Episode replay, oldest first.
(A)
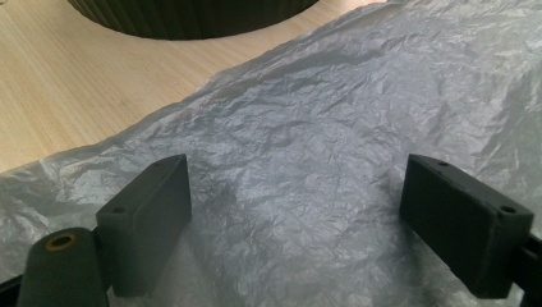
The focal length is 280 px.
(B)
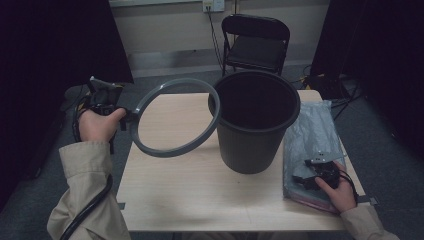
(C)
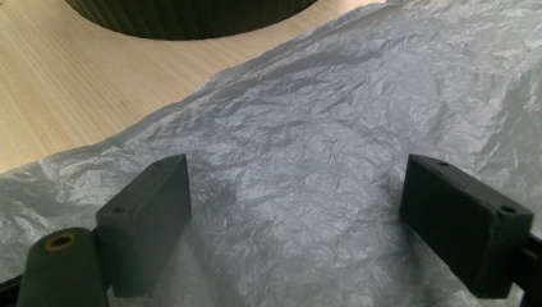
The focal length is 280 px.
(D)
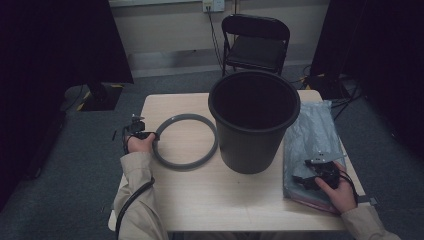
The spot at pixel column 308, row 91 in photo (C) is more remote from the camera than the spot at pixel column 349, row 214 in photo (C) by 0.029 m.
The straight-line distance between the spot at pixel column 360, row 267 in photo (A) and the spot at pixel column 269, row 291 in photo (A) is 0.035 m.
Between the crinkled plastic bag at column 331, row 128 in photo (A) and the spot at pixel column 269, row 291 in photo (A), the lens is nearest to the spot at pixel column 269, row 291 in photo (A).
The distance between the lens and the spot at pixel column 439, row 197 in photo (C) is 0.080 m.
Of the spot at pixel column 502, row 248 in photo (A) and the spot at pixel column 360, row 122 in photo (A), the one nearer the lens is the spot at pixel column 502, row 248 in photo (A).
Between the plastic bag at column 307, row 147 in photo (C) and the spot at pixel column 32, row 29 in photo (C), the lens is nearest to the plastic bag at column 307, row 147 in photo (C).
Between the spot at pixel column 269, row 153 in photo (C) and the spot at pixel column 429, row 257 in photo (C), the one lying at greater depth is the spot at pixel column 269, row 153 in photo (C).
